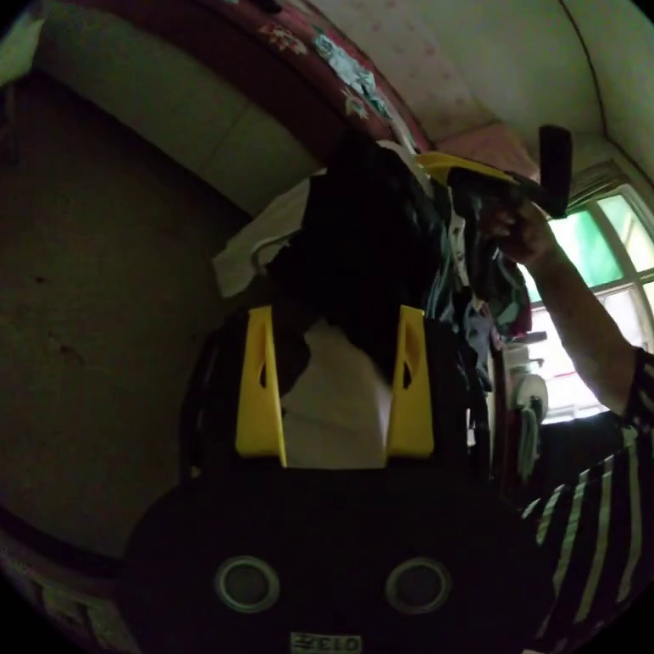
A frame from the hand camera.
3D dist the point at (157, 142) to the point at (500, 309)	75.0 inches.
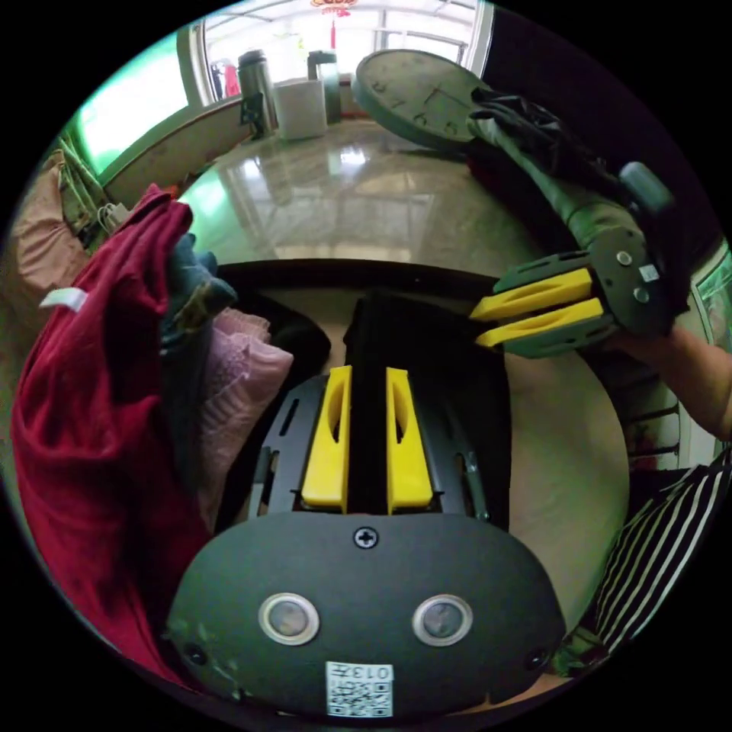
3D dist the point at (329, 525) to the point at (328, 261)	8.9 inches.
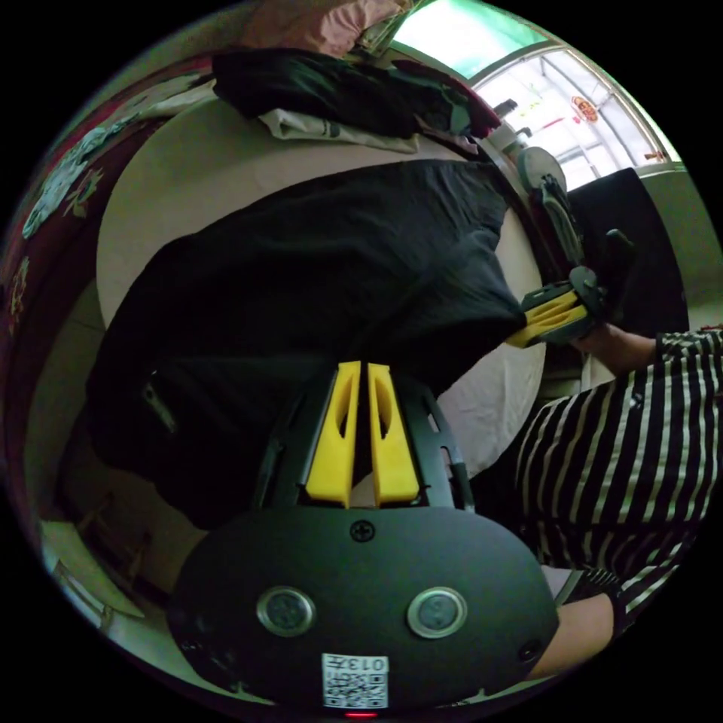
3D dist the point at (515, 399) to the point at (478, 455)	8.5 inches.
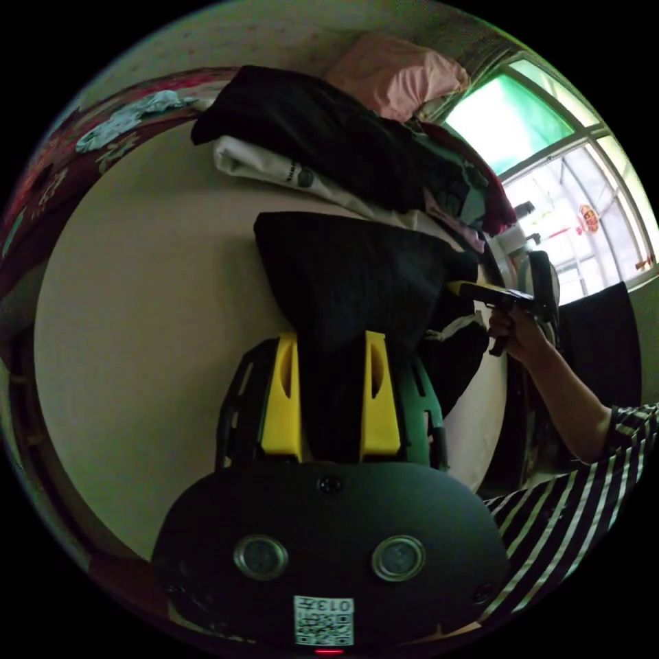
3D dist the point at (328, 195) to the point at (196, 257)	10.3 inches.
